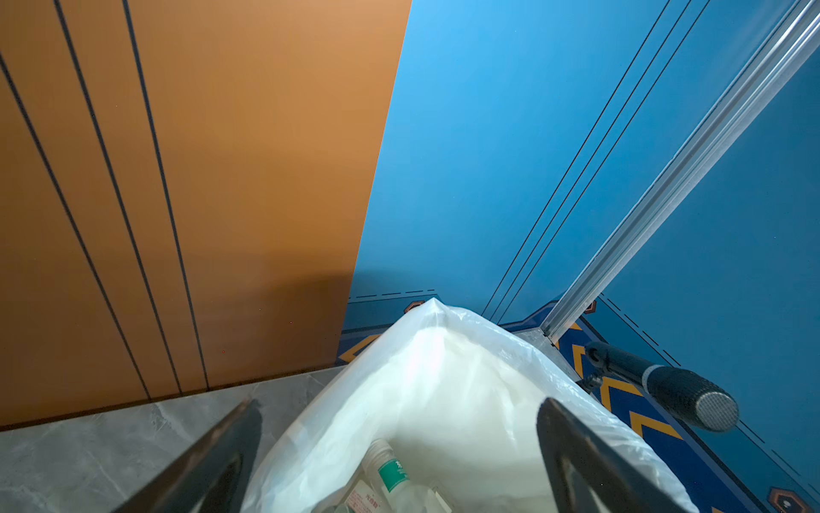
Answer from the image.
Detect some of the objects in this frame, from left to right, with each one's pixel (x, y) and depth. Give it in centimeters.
- white plastic trash bag: [457, 396]; 31.6 cm
- black microphone: [690, 398]; 26.2 cm

